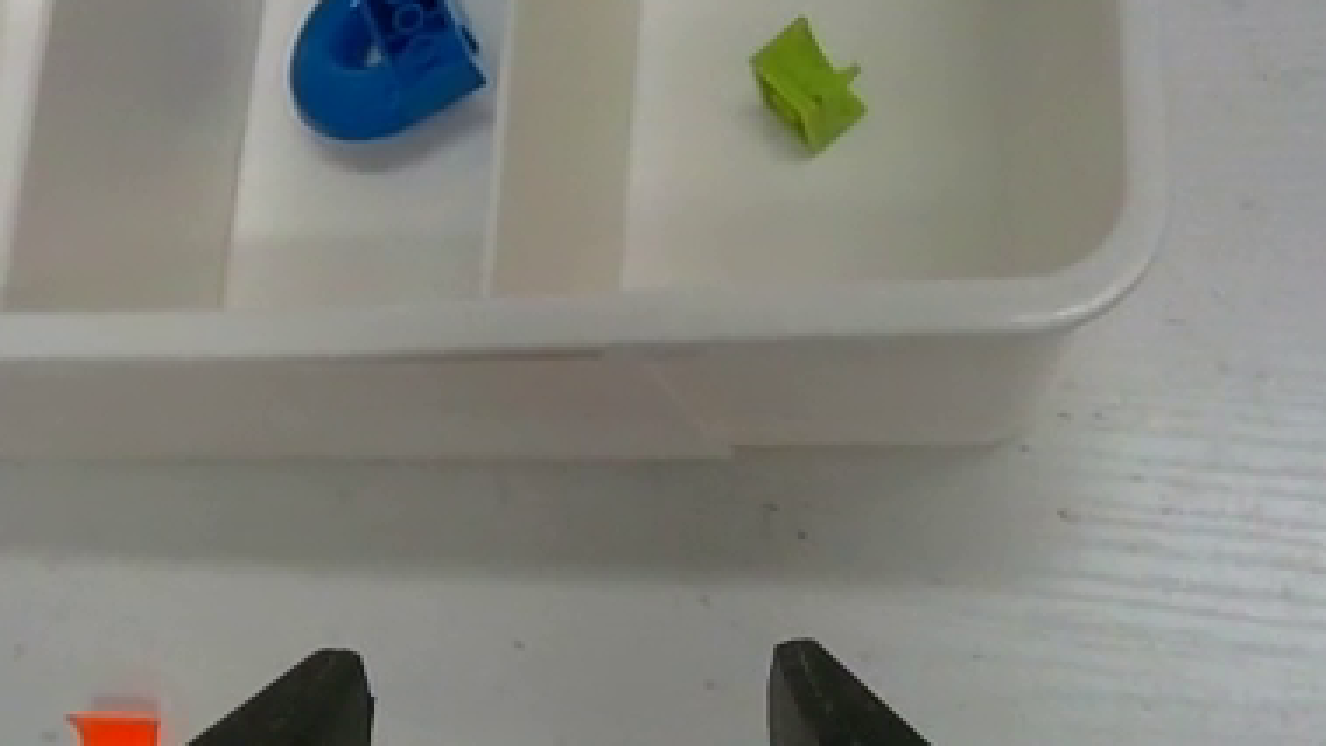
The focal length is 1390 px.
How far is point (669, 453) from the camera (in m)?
0.252
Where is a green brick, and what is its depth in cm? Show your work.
Pixel: (806, 92)
Endpoints: (770, 43), (849, 128)
Size in pixels = sqrt((849 - 770)**2 + (128 - 43)**2) = 116 px
Real size ~ 2.1 cm
Distance = focal length * real size / size in pixels = 1390 * 2.1 / 116 = 25.2 cm
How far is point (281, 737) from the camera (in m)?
0.113
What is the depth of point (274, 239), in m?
0.289
